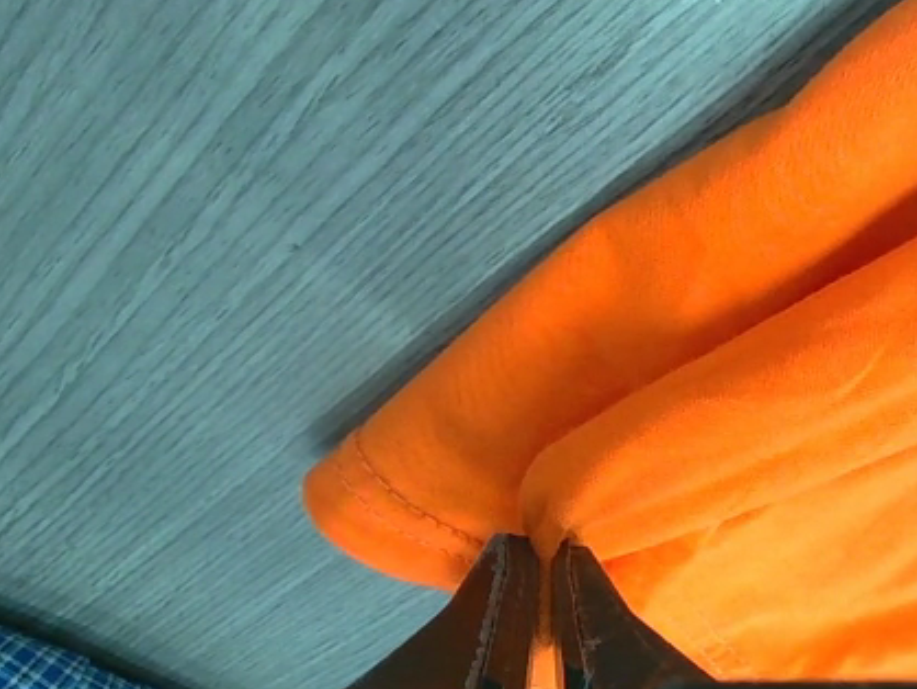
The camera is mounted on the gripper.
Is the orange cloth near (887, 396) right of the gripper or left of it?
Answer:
Right.
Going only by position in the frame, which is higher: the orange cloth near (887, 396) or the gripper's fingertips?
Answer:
The orange cloth near (887, 396).
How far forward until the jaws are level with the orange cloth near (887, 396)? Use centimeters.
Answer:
1.3 cm.
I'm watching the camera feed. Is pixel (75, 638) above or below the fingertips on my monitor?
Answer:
Below.
